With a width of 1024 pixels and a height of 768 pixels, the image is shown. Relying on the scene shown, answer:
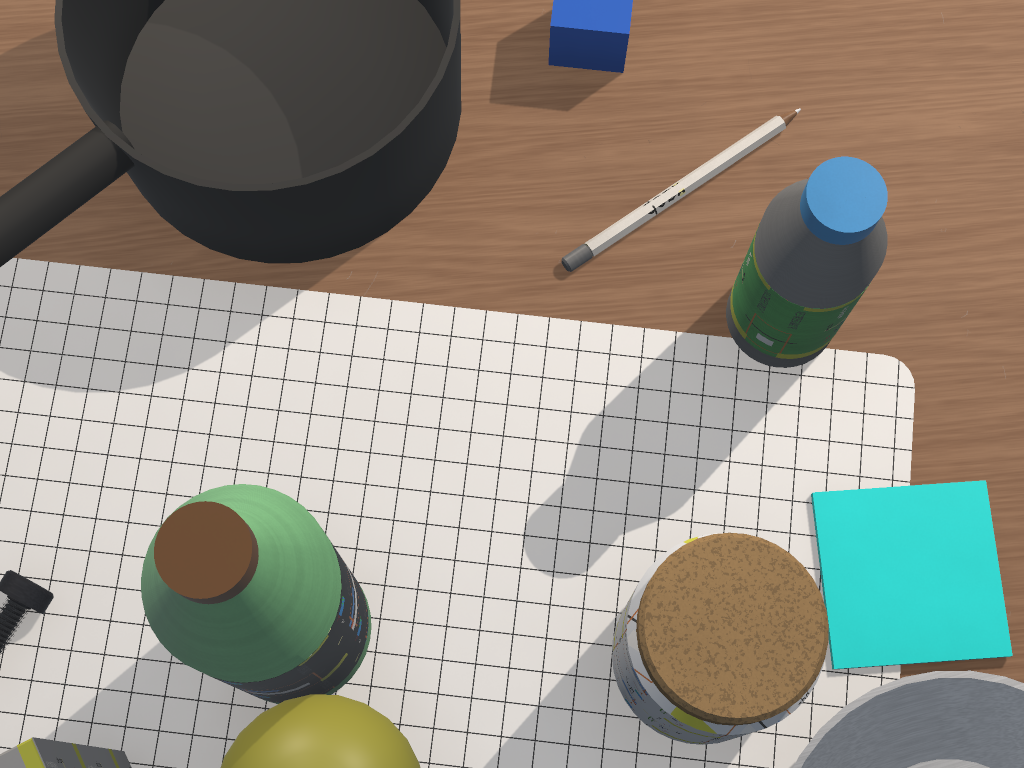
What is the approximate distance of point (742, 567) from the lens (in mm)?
576

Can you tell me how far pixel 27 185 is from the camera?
63.3cm

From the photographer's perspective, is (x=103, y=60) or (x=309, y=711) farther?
(x=103, y=60)

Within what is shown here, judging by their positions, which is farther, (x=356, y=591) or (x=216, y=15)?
(x=216, y=15)

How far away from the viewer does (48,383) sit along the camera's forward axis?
715mm

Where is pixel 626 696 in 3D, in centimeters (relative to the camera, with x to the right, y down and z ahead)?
(4.8, 13.0, 65.8)

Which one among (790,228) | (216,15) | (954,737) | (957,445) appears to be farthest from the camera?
(216,15)

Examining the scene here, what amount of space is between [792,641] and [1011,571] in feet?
0.57

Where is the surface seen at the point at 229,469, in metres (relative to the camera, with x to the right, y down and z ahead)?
(-0.126, 0.038, 0.704)

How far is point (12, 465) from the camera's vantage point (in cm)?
70.5

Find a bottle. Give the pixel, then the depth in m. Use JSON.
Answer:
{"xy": [255, 595], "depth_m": 0.506}

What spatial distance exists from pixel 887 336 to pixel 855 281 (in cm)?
11.6

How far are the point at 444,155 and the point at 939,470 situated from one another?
0.27 meters

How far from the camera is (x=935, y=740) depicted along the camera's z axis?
2.186 feet

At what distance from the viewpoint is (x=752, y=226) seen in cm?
73.7

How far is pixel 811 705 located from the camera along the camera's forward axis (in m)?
0.68

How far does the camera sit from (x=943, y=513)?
69.5cm

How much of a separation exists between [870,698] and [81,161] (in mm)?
391
